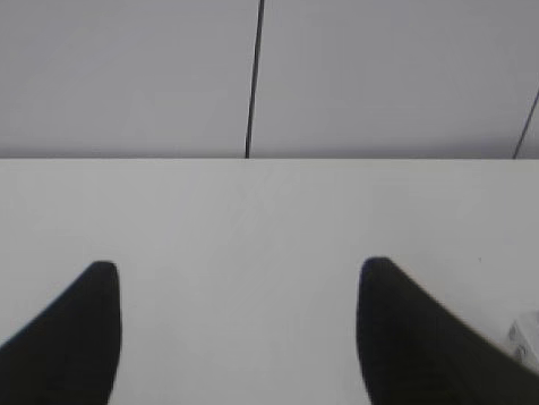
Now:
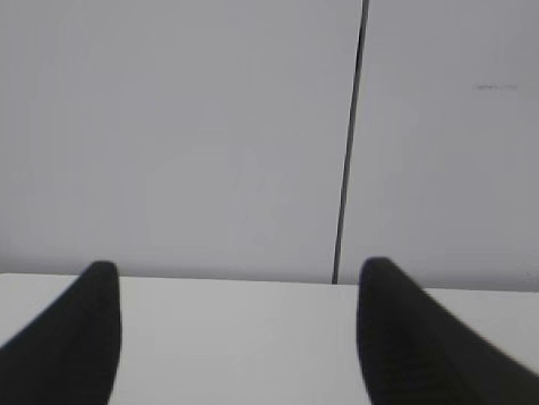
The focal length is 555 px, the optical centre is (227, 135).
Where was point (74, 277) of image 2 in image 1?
[15, 156]
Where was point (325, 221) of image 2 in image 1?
[240, 103]
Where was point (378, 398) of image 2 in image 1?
on the gripper
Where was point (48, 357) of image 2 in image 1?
on the gripper
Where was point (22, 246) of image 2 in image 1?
out of view
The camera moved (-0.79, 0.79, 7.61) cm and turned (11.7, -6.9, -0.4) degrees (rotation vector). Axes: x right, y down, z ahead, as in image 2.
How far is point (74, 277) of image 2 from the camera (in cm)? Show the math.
In image 1: (15, 156)
Lens distortion: small
Without the rotation = (15, 156) rotated by (-11.7, 6.9, 0.4) degrees = (83, 268)
Disparity in x = 83 - 74 = 9 px, too small to triangulate
Depth by eye ~ 64.6 cm
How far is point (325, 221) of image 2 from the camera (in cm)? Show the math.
In image 1: (240, 103)
Lens distortion: small
Without the rotation = (240, 103) rotated by (-11.7, 6.9, 0.4) degrees = (308, 218)
Disparity in x = 308 - 325 = -17 px
Pixels from centre = 308 - 227 = 81 px
Depth = (focal length * move right - pixels from centre * move ahead) / disparity = (555 * (-0.79) - 81 * 7.61) / (-17) = (-438.45 - 616.41) / (-17) = -1054.86 / (-17) = 62.1 cm
